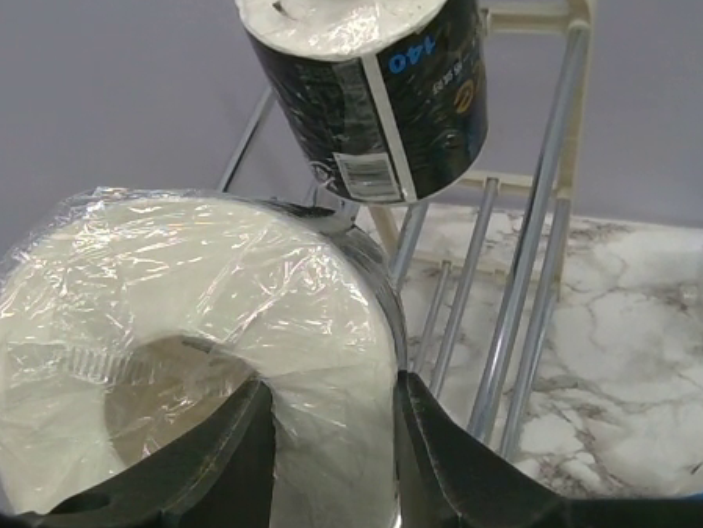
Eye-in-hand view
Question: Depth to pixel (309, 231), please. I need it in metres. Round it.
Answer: 0.13 m

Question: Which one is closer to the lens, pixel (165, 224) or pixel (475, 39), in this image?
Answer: pixel (165, 224)

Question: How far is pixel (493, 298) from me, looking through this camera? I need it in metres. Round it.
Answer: 0.66 m

